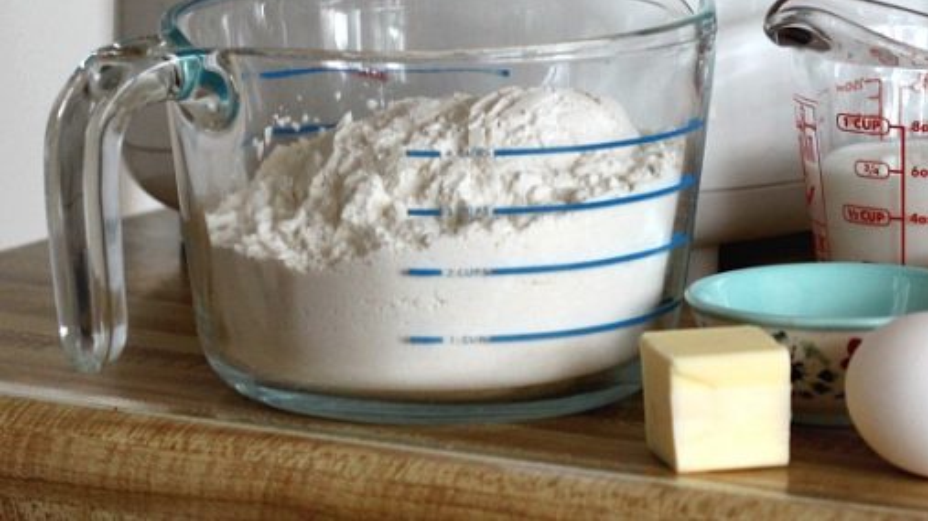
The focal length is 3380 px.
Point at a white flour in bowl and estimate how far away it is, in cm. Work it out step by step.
Position in the image: (445, 249)
Endpoints: (204, 297), (676, 205)
Size in pixels = sqrt((676 - 204)^2 + (297 - 205)^2) = 481 px
True size: about 14.2 cm
Depth = focal length * true size / size in pixels = 3380 * 14.2 / 481 = 99.8 cm
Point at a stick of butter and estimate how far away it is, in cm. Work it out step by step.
Position in the image: (716, 397)
Endpoints: (641, 348), (787, 445)
Size in pixels = sqrt((787 - 641)^2 + (445 - 348)^2) = 175 px
True size: about 5.0 cm
Depth = focal length * true size / size in pixels = 3380 * 5.0 / 175 = 96.6 cm
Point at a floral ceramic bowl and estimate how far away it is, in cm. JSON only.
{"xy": [822, 317], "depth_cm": 101.3}
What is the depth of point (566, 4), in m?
1.12
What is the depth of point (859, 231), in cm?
110.0
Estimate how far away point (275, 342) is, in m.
1.01
